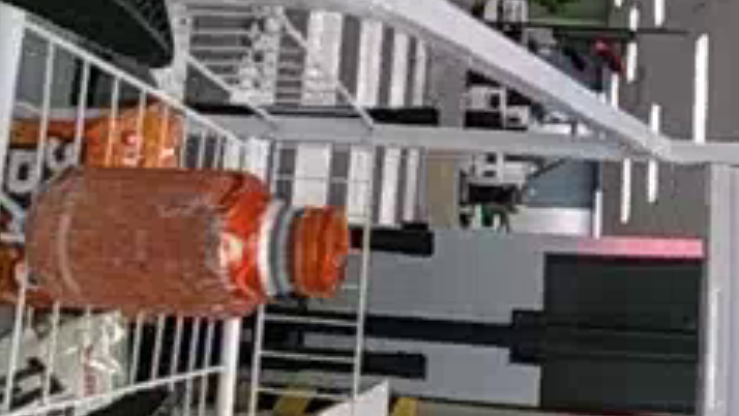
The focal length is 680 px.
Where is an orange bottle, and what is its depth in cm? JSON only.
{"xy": [153, 240], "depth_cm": 27.6}
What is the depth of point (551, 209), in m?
9.36
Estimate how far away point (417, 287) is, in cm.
198.1
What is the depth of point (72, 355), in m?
0.49
